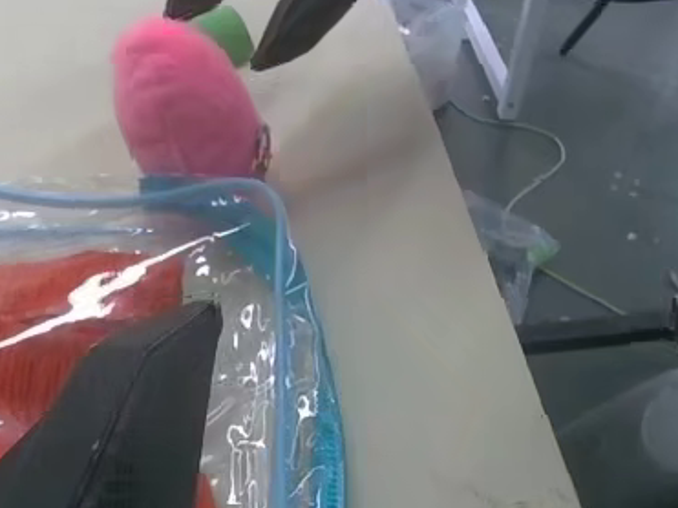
If x-coordinates increased from the right edge toward the left edge, would the pouch have a lower x-coordinate than the plush? Return JSON.
Answer:
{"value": "yes"}
Camera's view: is rightward or leftward the way to push the pouch so it ends up touching the plush? Return JSON.
Answer:
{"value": "leftward"}
